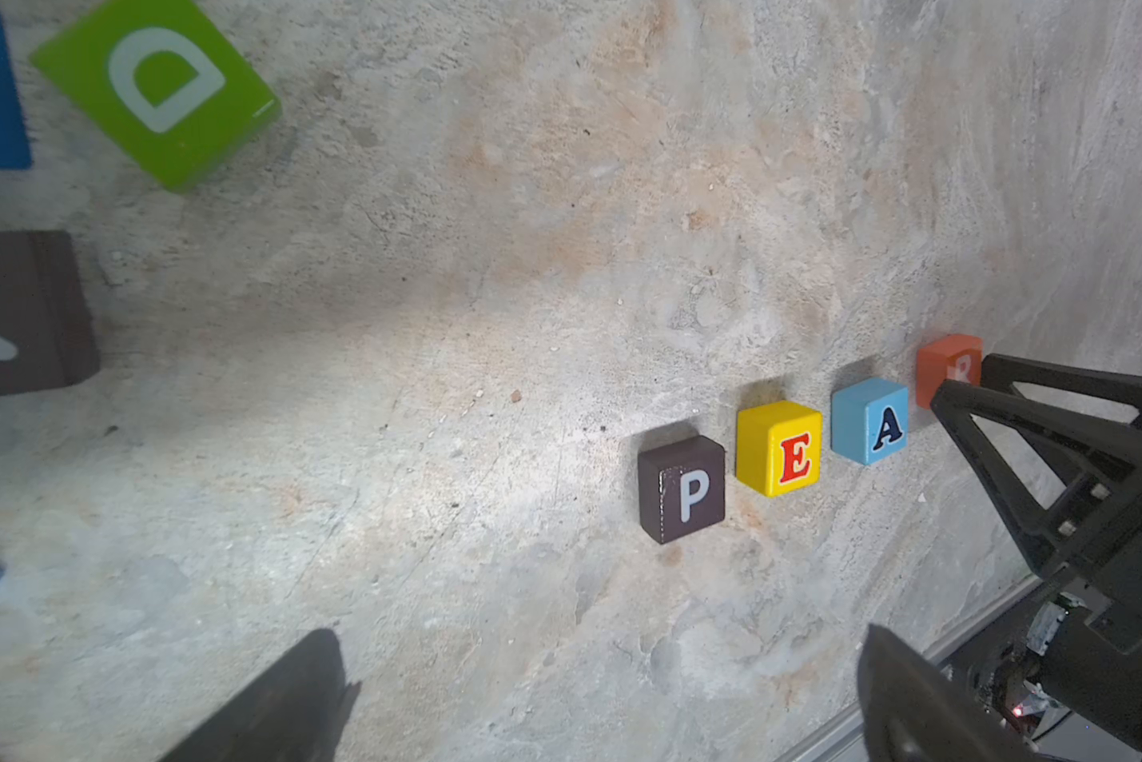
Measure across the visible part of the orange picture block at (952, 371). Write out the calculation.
Physical size ~ 3.2 cm
Edges: (917, 371), (980, 371)
Size in pixels = 980 - 917 = 63 px
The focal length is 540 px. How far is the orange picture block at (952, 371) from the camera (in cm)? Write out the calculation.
Distance from the camera = focal length * physical size / size in pixels = 540 * 3.2 / 63 = 27.4 cm
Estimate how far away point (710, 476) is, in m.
0.198
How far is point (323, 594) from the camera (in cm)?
15.3
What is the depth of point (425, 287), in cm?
15.2
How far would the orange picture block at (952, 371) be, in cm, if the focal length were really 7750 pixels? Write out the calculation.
Distance from the camera = focal length * physical size / size in pixels = 7750 * 3.2 / 63 = 393.7 cm
